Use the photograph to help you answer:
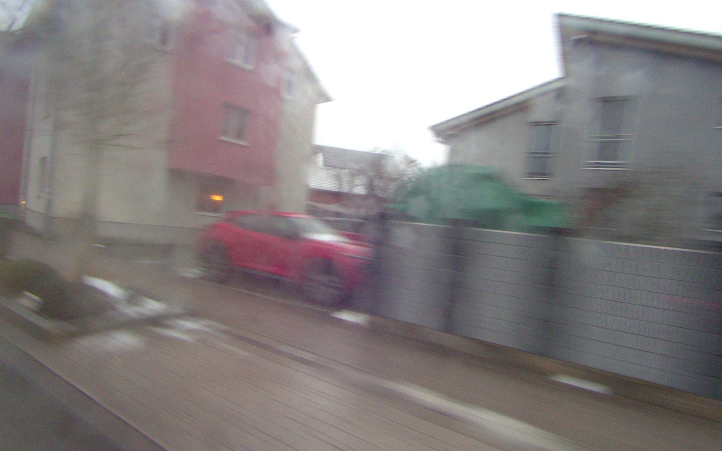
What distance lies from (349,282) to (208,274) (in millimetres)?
3291

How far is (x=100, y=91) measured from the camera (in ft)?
16.5

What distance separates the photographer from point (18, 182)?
1755 centimetres

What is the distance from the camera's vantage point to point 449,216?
627 centimetres

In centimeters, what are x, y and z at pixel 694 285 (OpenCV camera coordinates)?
(331, 58, 384)

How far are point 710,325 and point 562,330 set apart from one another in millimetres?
1285

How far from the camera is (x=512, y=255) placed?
4.73 metres

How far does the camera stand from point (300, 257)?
7.12 metres

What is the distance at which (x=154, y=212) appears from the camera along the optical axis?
13866 millimetres

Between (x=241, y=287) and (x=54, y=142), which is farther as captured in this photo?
(x=54, y=142)

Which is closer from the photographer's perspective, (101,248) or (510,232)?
(510,232)

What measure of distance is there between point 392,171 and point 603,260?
1864 cm

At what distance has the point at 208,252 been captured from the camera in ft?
26.9

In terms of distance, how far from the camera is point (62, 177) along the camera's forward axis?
468 inches

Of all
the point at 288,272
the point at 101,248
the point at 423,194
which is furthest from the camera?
the point at 101,248

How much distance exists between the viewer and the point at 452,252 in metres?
5.04

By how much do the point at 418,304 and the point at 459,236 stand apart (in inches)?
42.3

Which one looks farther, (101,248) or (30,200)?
(30,200)

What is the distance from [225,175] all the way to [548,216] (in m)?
11.3

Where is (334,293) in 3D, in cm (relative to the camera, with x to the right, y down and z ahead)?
(-48, 116, 679)

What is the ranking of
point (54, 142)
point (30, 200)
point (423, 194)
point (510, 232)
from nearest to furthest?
1. point (510, 232)
2. point (423, 194)
3. point (54, 142)
4. point (30, 200)

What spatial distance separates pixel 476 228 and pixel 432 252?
0.67 metres

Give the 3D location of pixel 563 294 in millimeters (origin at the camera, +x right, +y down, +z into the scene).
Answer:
(2297, 752, 4372)
